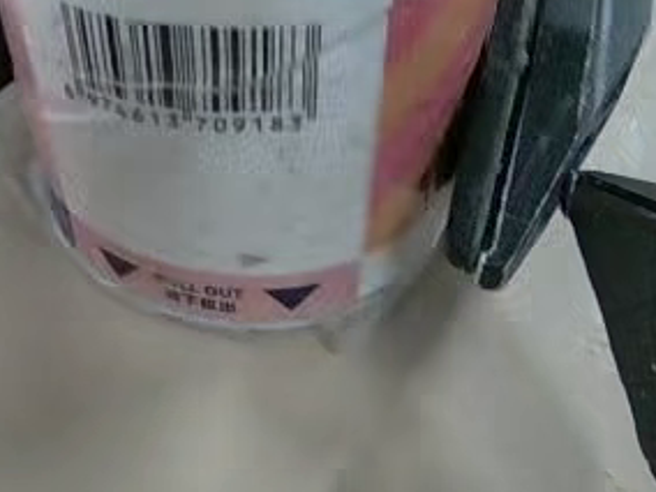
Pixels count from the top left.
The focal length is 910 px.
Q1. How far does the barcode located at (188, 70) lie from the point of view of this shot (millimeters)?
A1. 84 millimeters.

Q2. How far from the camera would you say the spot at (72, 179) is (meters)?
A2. 0.104 meters.

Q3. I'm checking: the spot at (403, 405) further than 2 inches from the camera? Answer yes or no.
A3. Yes.

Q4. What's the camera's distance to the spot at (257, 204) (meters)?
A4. 0.098 meters.

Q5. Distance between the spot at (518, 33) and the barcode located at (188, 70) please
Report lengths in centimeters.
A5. 4.8 centimeters.

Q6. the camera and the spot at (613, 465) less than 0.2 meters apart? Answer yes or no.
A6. Yes.

